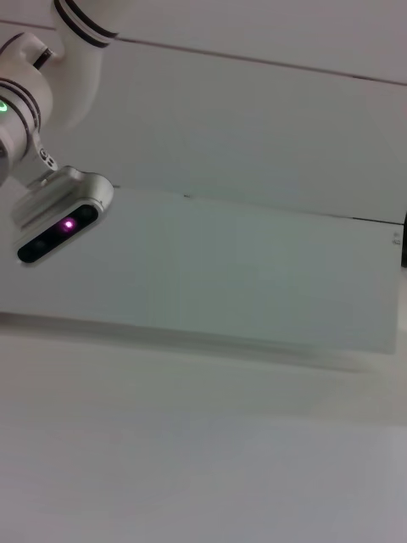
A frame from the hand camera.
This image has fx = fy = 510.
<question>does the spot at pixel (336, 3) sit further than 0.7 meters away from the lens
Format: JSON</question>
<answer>{"estimate": true}</answer>
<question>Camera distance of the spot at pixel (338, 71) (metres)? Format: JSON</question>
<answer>{"estimate_m": 1.47}</answer>
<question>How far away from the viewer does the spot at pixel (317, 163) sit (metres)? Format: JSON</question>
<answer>{"estimate_m": 1.50}</answer>
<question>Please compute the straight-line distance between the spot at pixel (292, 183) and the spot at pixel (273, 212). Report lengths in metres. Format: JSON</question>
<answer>{"estimate_m": 0.10}</answer>
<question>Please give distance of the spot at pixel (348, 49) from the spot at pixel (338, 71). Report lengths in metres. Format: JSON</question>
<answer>{"estimate_m": 0.06}</answer>
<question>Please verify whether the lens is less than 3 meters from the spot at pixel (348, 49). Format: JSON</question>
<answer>{"estimate": true}</answer>
